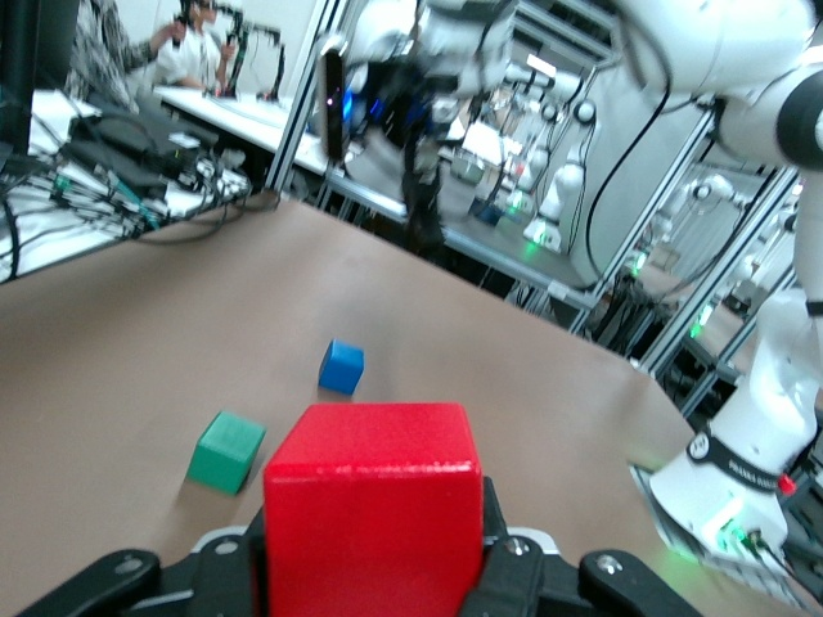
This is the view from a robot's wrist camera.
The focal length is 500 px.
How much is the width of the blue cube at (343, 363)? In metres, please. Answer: About 0.056 metres.
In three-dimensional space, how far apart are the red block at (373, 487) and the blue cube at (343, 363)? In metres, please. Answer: About 0.572 metres.
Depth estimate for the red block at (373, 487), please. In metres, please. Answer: About 0.115 metres.
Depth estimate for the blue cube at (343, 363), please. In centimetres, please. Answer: About 67.9 centimetres.
